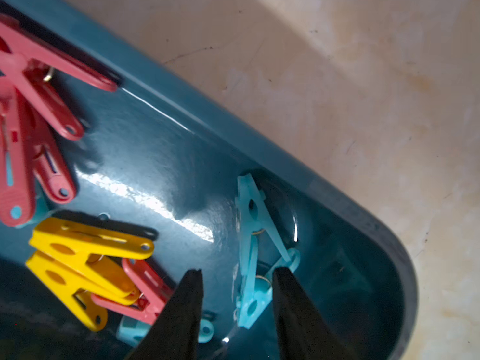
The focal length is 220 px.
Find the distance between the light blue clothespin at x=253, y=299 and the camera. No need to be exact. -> Roughly 13cm.
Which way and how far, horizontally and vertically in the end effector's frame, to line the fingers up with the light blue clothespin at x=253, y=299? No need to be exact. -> Right 1cm and down 4cm.
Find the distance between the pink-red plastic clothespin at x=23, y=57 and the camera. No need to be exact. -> Roughly 8cm.
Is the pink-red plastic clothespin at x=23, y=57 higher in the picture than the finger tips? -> Yes.
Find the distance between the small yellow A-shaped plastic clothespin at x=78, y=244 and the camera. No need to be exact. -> Roughly 11cm.
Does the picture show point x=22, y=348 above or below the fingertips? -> Below.
